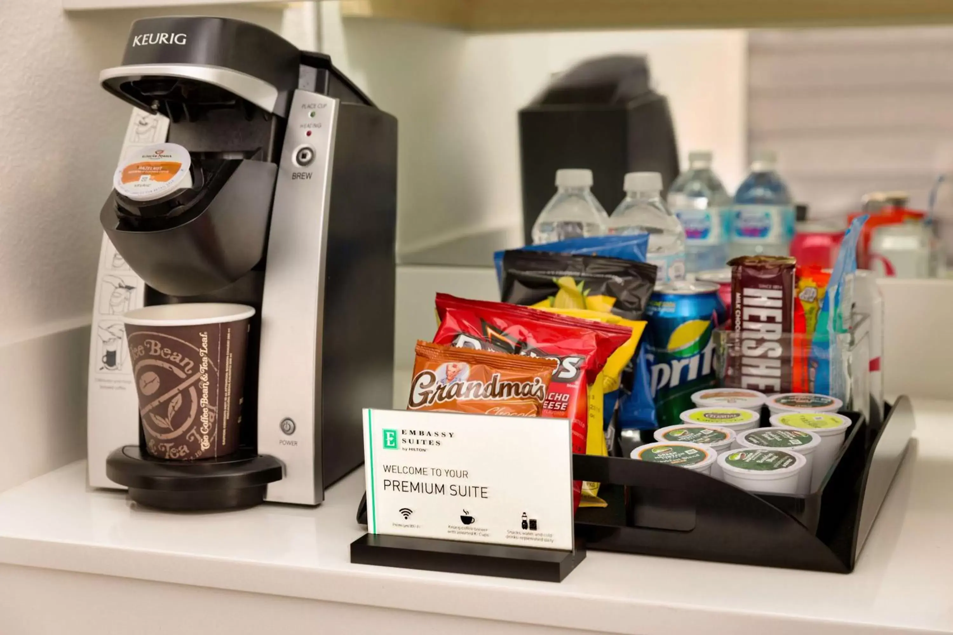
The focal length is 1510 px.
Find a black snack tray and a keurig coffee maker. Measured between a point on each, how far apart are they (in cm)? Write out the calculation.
Black snack tray: pixel (747, 514), depth: about 82.4 cm
Keurig coffee maker: pixel (248, 246), depth: about 91.7 cm
Difference in the image plane: about 32.4 cm
Depth difference = 91.7 - 82.4 = 9.3 cm
Straight-line distance = sqrt(difference in the image plane^2 + depth difference^2) = sqrt(32.4^2 + 9.3^2) = 33.7 cm
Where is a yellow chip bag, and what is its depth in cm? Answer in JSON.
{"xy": [601, 390], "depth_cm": 91.7}
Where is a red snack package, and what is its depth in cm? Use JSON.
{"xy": [537, 341], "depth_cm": 91.7}
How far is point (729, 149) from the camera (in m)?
1.347
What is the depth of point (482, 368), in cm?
88.7
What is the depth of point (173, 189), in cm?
87.0
